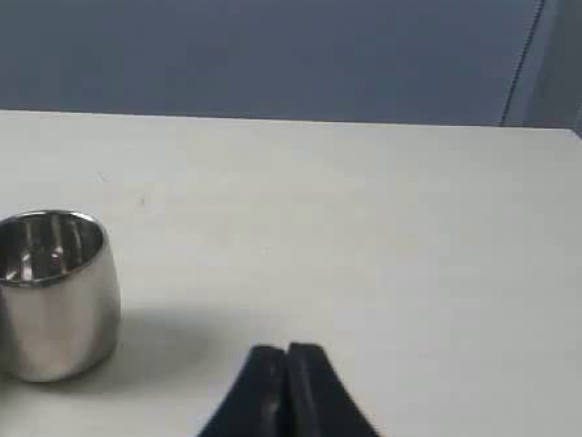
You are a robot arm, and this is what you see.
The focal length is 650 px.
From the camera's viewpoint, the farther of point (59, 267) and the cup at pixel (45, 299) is point (59, 267).
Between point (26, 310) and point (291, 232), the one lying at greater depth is point (291, 232).
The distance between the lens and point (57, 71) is 90.5 cm.
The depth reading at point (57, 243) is 36.8 cm.
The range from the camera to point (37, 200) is 51.4 cm.
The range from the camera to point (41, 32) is 87.3 cm.
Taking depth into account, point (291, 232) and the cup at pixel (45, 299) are 21.8 cm apart.
